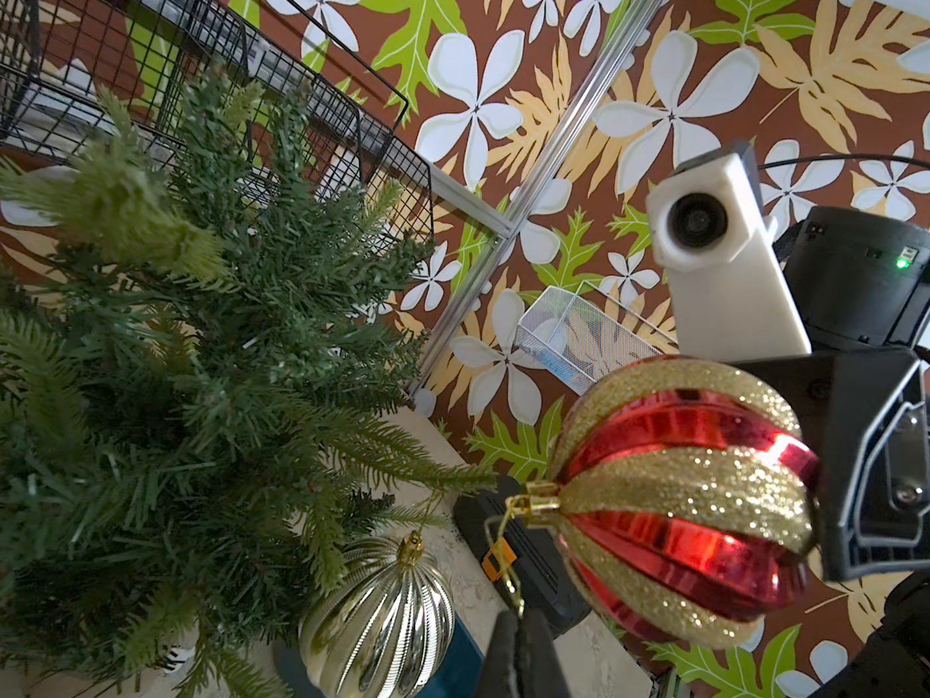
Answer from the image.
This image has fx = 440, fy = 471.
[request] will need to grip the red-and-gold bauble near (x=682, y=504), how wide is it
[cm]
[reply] 5.9 cm, roughly.
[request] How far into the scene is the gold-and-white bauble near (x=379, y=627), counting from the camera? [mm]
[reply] It's about 200 mm away.
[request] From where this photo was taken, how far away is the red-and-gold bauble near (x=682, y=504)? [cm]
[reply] Maybe 9.8 cm.
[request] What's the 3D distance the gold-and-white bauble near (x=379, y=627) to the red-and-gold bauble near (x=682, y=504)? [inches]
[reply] Roughly 6.4 in in a straight line.
